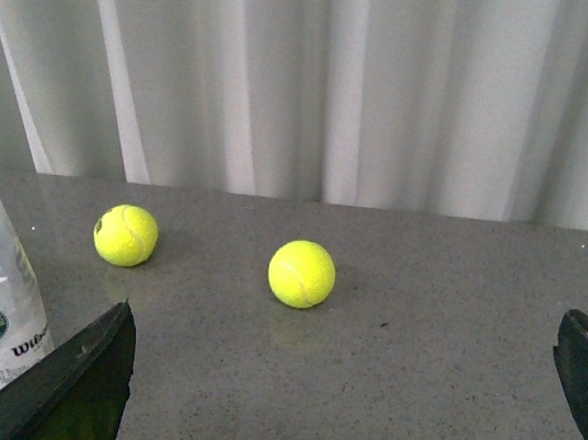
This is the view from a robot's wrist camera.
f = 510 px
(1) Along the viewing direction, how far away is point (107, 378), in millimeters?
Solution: Along the camera's viewing axis, point (107, 378) is 87 mm out.
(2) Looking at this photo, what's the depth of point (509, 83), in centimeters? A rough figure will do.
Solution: Point (509, 83) has a depth from the camera of 58 cm.
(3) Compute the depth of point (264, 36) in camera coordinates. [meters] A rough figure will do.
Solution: Point (264, 36) has a depth from the camera of 0.59 m.
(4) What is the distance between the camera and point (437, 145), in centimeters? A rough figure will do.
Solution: Point (437, 145) has a depth from the camera of 67 cm.
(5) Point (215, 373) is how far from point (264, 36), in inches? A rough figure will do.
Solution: As the crow flies, point (264, 36) to point (215, 373) is 15 in.
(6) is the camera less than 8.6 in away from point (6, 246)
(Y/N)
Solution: N.
